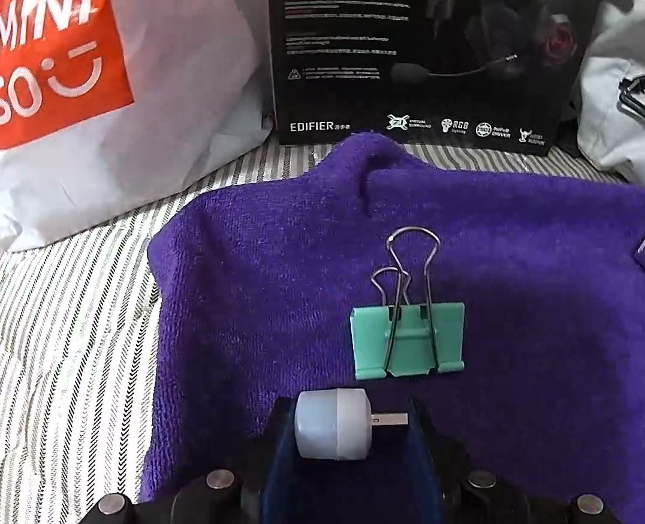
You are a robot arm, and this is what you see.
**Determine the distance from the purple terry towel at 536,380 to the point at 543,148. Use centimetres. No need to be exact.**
About 20 cm.

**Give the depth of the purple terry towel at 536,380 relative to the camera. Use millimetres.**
About 124 mm.

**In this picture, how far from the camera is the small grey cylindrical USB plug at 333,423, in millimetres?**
About 98 mm.

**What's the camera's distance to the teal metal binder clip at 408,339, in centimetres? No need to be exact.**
About 13 cm.

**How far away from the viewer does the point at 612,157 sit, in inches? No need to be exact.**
About 8 in.

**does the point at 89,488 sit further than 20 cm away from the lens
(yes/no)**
No.

